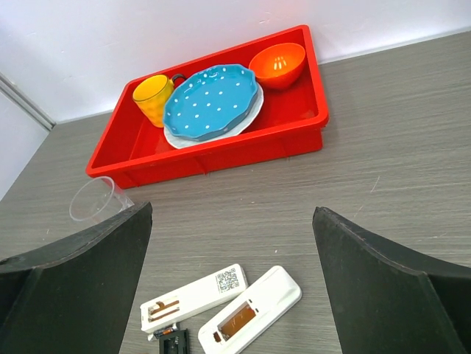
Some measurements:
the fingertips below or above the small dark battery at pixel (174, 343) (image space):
above
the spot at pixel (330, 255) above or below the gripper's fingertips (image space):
below
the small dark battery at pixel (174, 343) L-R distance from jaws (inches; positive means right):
-3.0
